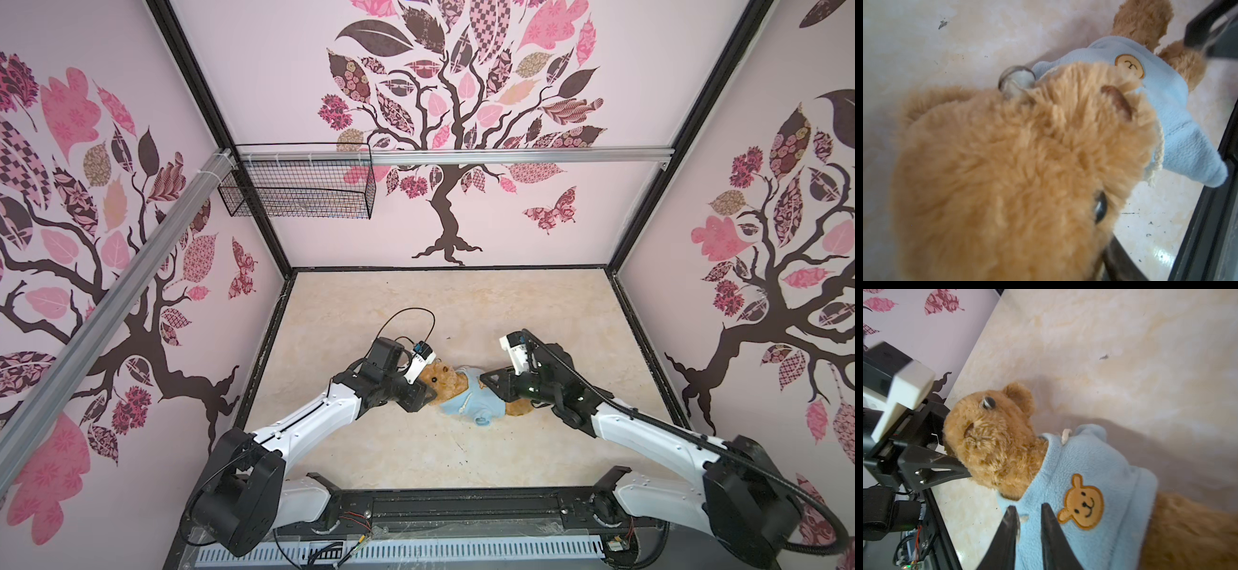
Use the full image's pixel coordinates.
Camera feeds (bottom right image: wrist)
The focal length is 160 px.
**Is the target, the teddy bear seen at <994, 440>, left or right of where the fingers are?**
left

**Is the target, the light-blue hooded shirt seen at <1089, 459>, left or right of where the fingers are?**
right

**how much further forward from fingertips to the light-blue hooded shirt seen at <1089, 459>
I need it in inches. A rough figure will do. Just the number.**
2

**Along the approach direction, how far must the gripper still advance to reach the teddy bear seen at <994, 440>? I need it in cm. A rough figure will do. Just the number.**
7

